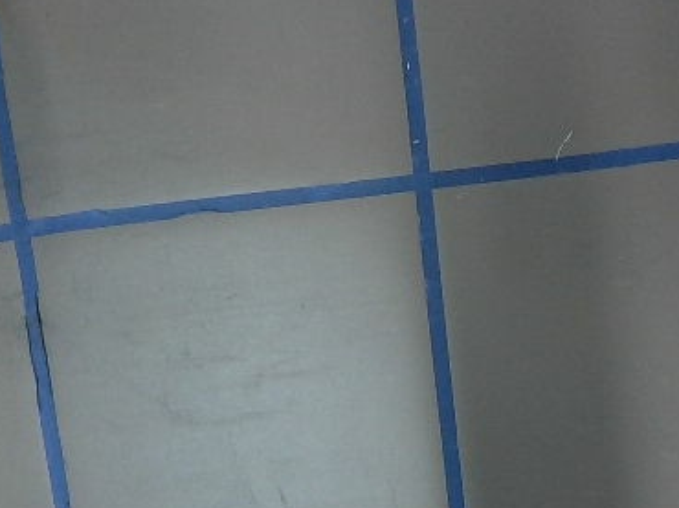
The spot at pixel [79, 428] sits 0.52 m from the camera.
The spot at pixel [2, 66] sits 0.51 m from the camera.
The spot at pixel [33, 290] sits 0.52 m from the camera.
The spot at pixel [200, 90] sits 0.51 m from the camera.
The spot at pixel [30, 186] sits 0.52 m from the camera.
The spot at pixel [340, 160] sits 0.50 m from the camera.
